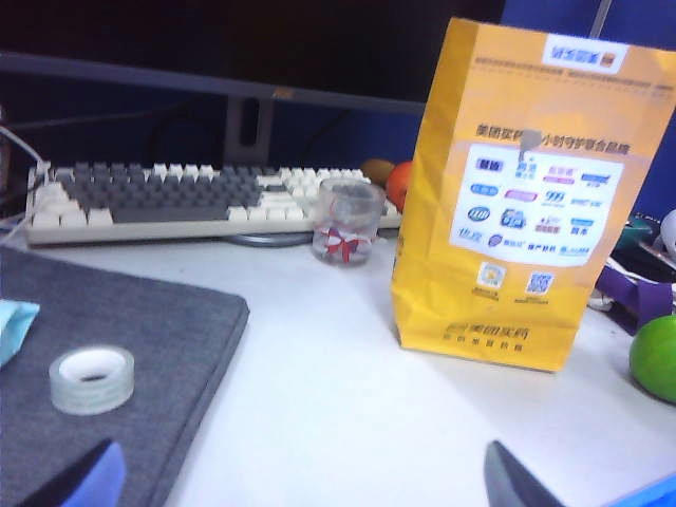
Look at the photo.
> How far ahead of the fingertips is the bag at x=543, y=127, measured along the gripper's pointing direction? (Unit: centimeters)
27.7 centimetres.
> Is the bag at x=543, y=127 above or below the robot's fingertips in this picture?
Above.
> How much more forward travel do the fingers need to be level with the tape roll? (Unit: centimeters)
15.8 centimetres.
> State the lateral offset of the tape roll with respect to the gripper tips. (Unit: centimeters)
Left by 15.1 centimetres.
